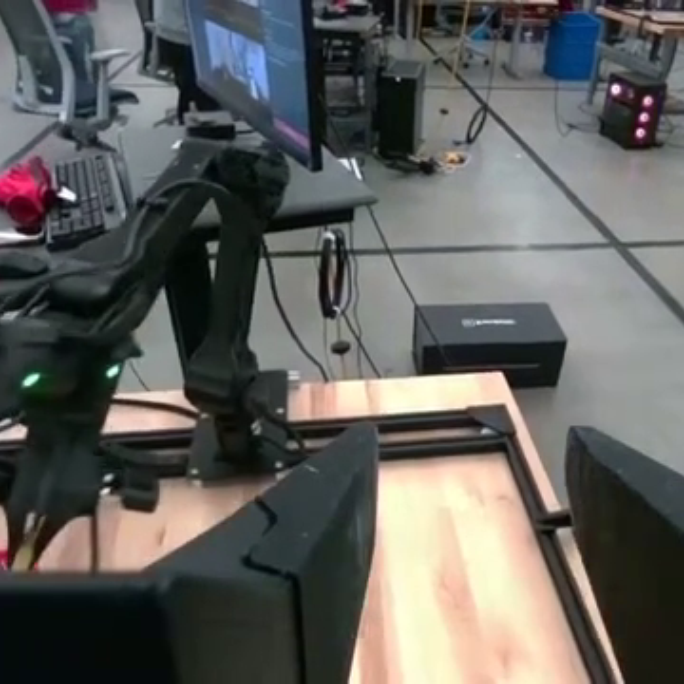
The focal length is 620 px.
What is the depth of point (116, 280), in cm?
50.7
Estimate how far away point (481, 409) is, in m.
0.93
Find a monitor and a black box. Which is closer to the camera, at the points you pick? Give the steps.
Monitor: pixel (251, 35), depth ≈ 103.7 cm
Black box: pixel (483, 339), depth ≈ 218.5 cm
Compare the depths: 103.7 < 218.5
Answer: monitor
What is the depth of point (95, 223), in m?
1.20
